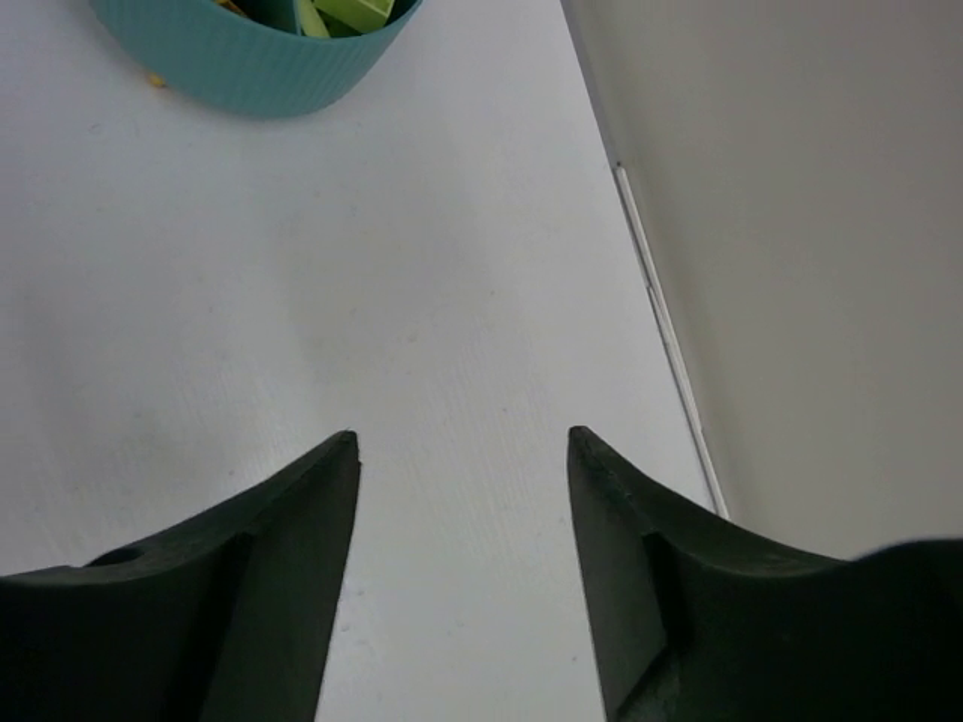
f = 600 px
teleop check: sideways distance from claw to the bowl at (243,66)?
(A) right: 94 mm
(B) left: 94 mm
B
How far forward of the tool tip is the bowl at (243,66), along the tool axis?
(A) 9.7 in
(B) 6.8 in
B
